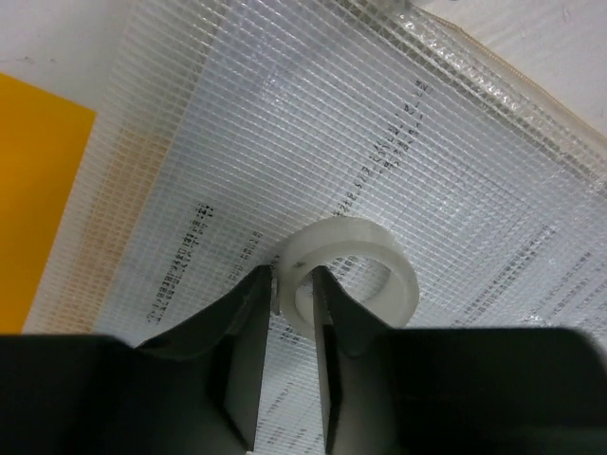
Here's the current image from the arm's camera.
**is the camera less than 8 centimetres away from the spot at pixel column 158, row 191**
No.

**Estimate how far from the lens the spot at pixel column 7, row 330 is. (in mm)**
Looks like 154 millimetres.

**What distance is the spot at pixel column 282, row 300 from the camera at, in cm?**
I'd estimate 14 centimetres.

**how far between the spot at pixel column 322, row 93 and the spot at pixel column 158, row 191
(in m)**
Close to 0.07 metres.

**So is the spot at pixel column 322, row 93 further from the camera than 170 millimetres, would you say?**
No.

